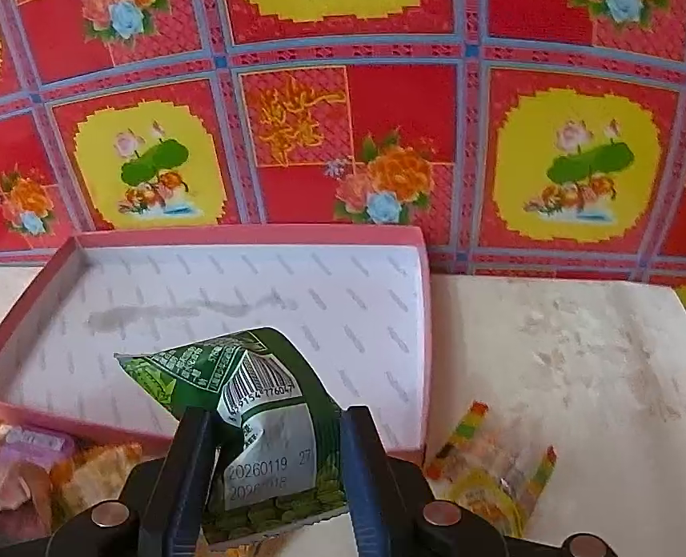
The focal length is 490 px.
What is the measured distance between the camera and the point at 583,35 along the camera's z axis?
233mm

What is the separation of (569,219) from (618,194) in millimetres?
40

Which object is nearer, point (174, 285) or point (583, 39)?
point (583, 39)

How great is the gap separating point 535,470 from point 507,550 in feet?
0.521

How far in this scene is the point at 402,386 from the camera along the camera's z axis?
0.268 meters

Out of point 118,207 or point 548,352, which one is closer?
point 548,352

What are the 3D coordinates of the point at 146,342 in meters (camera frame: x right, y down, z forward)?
(-0.128, 0.042, 0.303)

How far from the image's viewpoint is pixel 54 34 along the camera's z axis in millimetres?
259

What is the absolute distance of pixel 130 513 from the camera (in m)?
0.072

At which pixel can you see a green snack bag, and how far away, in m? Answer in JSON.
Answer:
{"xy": [271, 422], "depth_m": 0.108}

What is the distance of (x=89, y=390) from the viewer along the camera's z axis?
27.3cm

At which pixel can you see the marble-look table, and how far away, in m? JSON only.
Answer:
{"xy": [559, 366], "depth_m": 0.269}

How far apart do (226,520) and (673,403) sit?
264 mm

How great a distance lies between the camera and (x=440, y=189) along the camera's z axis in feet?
1.029

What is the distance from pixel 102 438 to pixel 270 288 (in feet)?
0.511

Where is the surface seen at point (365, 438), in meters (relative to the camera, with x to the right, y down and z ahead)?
(0.005, 0.034, 0.101)

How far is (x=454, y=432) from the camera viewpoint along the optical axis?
0.242m

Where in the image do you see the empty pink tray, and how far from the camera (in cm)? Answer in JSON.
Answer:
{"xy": [407, 318], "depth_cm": 30.8}

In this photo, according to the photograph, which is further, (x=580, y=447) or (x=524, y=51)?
(x=524, y=51)

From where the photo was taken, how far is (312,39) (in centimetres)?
26.0
